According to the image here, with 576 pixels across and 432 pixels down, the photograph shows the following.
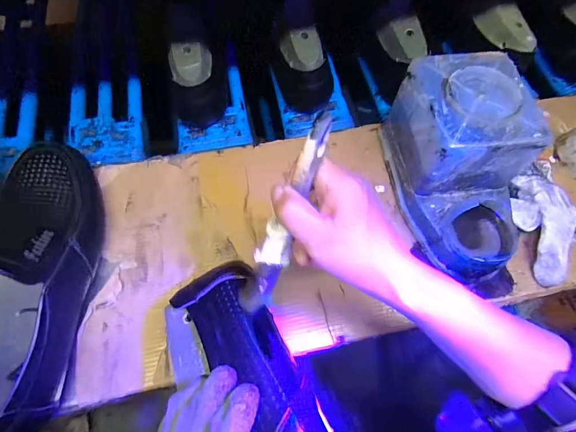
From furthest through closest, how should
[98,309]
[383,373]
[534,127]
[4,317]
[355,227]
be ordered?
[383,373] → [98,309] → [534,127] → [4,317] → [355,227]

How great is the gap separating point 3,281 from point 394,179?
0.367 metres

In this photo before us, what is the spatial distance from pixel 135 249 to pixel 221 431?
21.6 centimetres

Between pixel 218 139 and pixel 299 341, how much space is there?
0.874 ft

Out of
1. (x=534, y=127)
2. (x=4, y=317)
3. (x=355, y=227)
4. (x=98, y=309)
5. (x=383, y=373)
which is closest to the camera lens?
(x=355, y=227)

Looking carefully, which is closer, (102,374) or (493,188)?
(102,374)

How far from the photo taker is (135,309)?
0.337 meters

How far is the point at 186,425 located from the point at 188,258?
17.0cm

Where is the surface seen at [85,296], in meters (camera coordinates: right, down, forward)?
(-0.192, 0.076, 0.331)

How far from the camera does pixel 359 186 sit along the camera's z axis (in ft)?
0.754

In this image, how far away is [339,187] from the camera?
0.749 ft

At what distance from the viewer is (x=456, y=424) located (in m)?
0.235

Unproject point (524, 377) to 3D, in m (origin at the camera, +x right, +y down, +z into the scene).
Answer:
(0.152, 0.104, 0.223)

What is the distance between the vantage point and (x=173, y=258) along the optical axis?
361 mm

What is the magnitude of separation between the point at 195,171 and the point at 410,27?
0.316m

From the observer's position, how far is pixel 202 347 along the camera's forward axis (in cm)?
26.4

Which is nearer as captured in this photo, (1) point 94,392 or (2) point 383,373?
(1) point 94,392

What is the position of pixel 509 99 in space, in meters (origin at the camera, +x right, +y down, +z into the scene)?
(0.195, -0.103, 0.301)

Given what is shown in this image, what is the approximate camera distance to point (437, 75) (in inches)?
12.44

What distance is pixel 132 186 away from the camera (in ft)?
1.279

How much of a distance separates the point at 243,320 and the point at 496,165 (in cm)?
26.1

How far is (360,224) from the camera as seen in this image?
22.1cm

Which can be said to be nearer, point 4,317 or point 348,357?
point 4,317
